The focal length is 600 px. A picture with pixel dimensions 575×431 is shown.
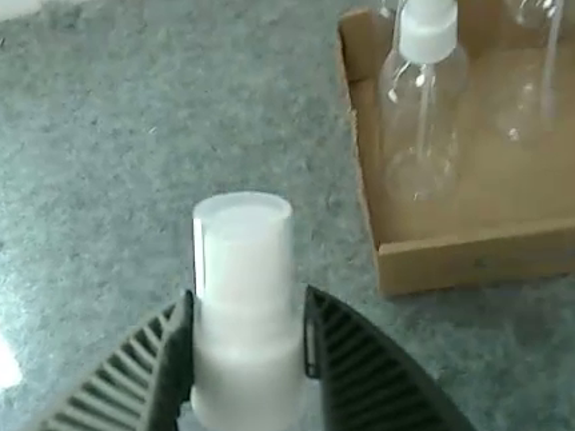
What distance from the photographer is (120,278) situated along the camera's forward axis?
36.4 centimetres

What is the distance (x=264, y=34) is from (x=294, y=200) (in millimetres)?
151

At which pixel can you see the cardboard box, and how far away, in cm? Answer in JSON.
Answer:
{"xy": [532, 251], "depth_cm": 28.8}

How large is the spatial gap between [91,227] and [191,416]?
14.6 centimetres

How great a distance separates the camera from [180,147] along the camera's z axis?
0.408 meters

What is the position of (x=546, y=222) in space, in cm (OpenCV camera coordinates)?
(11.5, 0.3, 27.3)

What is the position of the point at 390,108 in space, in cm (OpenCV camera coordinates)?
(5.0, -5.2, 29.5)

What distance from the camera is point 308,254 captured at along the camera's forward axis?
1.144 ft

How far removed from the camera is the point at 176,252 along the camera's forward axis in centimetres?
36.6

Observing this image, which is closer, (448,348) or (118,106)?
(448,348)

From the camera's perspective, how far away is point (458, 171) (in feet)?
1.153

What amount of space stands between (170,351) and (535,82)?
0.286 m

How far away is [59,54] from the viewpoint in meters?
0.482

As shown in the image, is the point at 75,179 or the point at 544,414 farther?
the point at 75,179

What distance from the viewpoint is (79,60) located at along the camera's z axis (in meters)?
0.474

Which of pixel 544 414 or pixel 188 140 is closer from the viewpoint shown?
pixel 544 414

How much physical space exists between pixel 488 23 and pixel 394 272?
17.8cm

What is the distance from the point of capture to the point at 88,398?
0.306 ft
